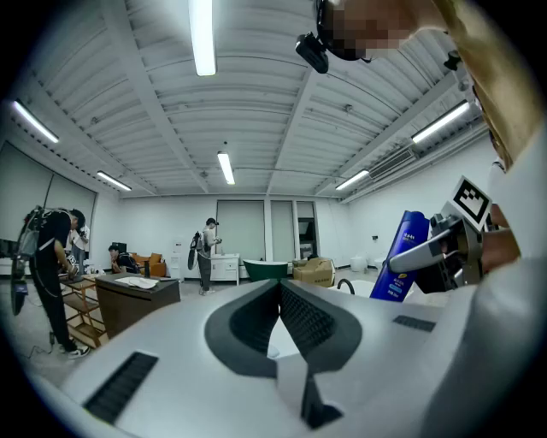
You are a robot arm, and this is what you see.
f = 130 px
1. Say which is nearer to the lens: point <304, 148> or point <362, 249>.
point <304, 148>
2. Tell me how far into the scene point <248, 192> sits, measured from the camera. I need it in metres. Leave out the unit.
3.93
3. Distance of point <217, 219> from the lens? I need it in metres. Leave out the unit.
3.86
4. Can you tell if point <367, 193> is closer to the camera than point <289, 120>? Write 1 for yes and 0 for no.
0
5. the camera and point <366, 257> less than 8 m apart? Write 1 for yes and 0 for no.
1
